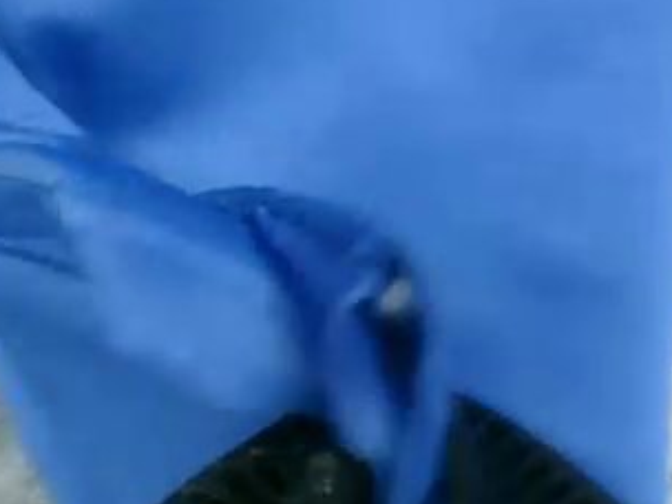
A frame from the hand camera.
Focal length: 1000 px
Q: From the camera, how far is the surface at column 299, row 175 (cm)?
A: About 15 cm from the camera.
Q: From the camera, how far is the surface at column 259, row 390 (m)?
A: About 0.14 m.
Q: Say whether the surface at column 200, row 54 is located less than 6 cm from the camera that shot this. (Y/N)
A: N
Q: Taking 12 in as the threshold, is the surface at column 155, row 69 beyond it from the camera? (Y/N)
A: N
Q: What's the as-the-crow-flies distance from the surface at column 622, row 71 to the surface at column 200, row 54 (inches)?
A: About 3 in apart.
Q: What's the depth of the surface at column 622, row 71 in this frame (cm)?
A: Roughly 17 cm from the viewpoint.
